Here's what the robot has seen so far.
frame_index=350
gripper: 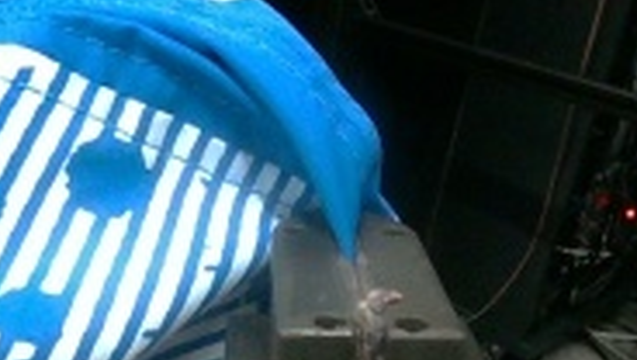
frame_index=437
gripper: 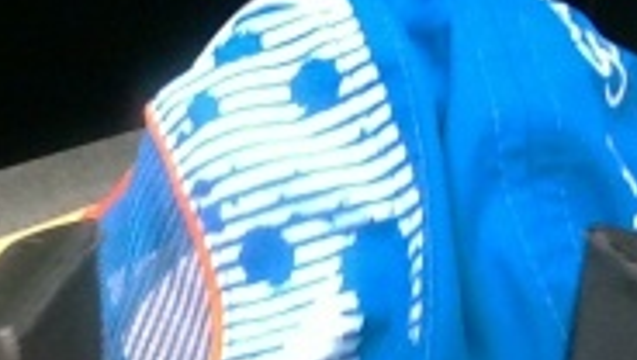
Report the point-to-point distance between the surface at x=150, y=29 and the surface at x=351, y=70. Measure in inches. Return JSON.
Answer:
{"value_in": 53.3}
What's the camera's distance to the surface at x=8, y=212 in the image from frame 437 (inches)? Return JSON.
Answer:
{"value_in": 58.6}
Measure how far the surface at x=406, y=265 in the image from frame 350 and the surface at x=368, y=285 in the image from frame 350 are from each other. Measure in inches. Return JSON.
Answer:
{"value_in": 0.5}
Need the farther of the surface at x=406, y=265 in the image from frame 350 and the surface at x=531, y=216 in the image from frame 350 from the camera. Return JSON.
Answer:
{"value": "surface at x=531, y=216 in the image from frame 350"}
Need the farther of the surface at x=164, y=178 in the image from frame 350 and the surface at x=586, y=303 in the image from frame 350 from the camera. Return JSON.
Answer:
{"value": "surface at x=586, y=303 in the image from frame 350"}
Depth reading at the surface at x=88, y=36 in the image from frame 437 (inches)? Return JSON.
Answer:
{"value_in": 54.4}
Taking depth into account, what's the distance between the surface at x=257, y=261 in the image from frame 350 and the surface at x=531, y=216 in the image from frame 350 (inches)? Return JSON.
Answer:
{"value_in": 58.6}
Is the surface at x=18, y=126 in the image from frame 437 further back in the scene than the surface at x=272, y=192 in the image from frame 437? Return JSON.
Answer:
{"value": true}
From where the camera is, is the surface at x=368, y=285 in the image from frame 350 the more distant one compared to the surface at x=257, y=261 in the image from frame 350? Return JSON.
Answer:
{"value": false}
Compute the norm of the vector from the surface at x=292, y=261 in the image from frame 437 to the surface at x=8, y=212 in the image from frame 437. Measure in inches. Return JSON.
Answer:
{"value_in": 58.7}
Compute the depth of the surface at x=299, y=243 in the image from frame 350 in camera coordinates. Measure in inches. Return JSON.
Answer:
{"value_in": 4.6}
